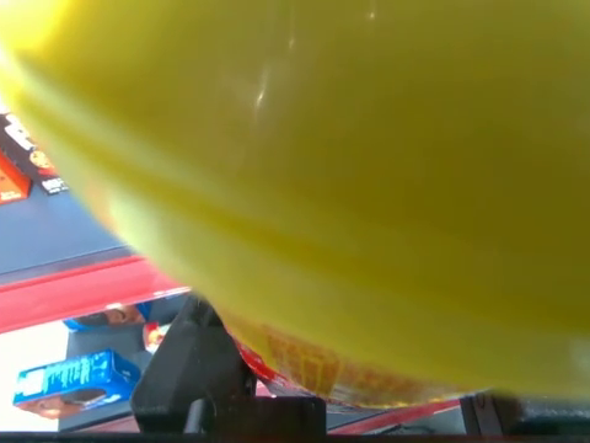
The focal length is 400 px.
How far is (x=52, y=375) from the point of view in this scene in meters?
0.57

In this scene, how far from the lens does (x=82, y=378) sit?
1.854 feet

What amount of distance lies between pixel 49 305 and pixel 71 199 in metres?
0.09

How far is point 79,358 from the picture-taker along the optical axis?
0.58 meters

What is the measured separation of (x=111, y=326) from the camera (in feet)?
2.21

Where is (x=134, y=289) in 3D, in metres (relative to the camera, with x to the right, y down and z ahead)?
(-0.125, 0.053, 0.321)

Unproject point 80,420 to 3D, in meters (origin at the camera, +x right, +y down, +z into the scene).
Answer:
(-0.327, 0.304, 0.627)

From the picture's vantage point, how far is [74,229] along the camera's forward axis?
326 millimetres

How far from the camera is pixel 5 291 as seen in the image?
303 mm

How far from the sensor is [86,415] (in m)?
0.63

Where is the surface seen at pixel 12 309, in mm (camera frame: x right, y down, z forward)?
(-211, 66, 312)

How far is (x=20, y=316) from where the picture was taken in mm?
316

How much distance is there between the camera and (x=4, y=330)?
1.051ft
